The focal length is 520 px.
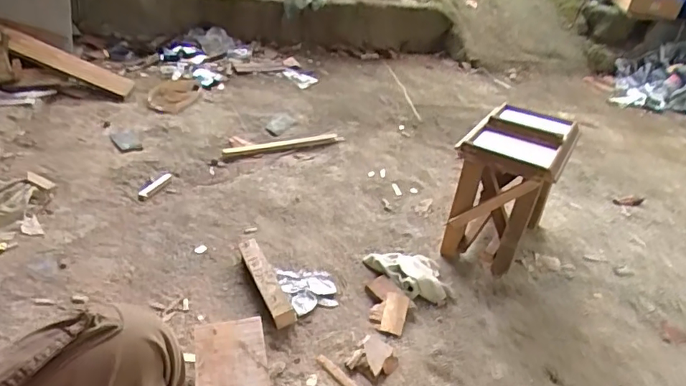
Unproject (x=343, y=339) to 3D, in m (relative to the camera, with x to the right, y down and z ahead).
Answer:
(0.001, 0.293, 1.037)

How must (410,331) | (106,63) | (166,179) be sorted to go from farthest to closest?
(106,63)
(166,179)
(410,331)

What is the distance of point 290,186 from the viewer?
4.790 ft

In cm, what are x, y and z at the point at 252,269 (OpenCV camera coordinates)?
(-19.4, 16.4, 111.3)

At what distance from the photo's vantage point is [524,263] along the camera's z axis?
1295mm

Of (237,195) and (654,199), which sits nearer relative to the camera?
(237,195)

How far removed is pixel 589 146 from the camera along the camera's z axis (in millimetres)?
1943

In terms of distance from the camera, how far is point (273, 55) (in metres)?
2.290

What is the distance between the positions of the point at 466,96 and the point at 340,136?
740mm

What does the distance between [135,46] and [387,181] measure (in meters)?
1.347

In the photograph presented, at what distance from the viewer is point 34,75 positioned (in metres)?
1.693

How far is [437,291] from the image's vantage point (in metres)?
1.167

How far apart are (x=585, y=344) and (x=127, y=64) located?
6.003 ft

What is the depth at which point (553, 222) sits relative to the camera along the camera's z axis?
4.933 ft

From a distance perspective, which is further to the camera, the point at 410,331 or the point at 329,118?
the point at 329,118

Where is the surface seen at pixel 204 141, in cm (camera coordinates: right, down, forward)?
(-43.3, -16.1, 162.7)

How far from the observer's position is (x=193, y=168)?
1.481 metres

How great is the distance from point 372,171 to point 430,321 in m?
0.609

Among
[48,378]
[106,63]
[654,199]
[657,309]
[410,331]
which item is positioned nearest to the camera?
[48,378]

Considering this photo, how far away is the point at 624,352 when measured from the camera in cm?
109.9

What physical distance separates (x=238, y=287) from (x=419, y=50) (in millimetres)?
2004

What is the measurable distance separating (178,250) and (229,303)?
0.683ft

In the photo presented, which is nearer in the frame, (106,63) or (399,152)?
(399,152)
